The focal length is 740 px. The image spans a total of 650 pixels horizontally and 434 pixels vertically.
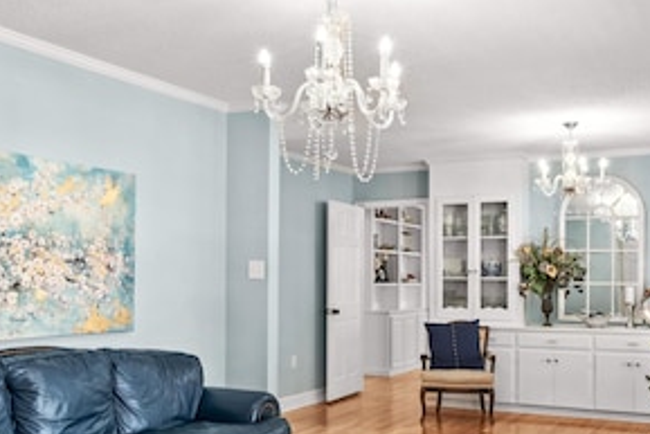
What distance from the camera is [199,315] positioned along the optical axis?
547 centimetres

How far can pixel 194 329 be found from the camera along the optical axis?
5.42 m

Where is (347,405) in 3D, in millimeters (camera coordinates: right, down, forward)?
(237, 1959, 7456)

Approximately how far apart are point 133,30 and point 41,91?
713 mm

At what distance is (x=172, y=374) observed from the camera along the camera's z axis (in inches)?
175

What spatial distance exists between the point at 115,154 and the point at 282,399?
3.19 m

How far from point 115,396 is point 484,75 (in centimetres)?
301

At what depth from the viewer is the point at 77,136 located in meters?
4.69

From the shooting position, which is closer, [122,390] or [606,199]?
[122,390]

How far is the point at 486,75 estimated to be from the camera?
486 centimetres

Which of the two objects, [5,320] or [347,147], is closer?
[5,320]

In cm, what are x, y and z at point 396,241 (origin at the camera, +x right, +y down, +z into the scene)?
(96, 34, 968)

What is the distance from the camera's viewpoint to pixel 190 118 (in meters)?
5.55

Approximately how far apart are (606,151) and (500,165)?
3.58ft

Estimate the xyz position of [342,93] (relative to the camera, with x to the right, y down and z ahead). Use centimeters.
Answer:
(8, -51, 320)

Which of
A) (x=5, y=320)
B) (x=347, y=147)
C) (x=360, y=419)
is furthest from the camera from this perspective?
(x=347, y=147)

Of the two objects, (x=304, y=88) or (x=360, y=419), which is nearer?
(x=304, y=88)

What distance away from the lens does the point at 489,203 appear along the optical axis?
7893 millimetres

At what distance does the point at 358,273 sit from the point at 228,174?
2.99m

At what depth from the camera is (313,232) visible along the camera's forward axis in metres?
7.99

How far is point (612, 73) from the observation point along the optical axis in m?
4.75

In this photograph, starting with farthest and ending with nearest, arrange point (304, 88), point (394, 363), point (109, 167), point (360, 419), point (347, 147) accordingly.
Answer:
point (394, 363) → point (347, 147) → point (360, 419) → point (109, 167) → point (304, 88)

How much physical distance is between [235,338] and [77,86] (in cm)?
211
